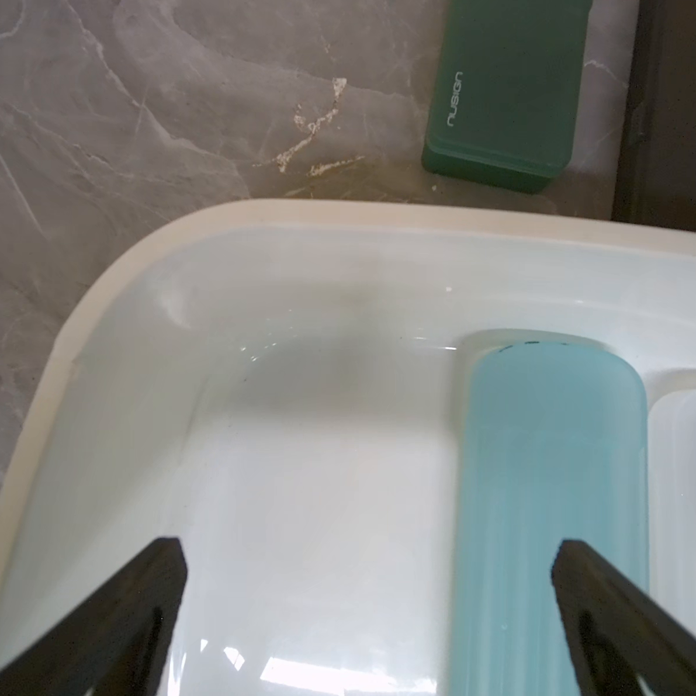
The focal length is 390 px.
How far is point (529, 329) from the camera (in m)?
0.17
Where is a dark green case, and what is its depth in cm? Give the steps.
Location: (512, 52)
Edges: (437, 80), (577, 98)
Apparent size = sqrt((577 - 437)^2 + (98 - 80)^2) = 141 px
Actual size: about 6.8 cm
Distance = focal length * actual size / apparent size = 390 * 6.8 / 141 = 18.8 cm
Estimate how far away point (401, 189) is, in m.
0.21
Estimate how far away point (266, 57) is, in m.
0.21
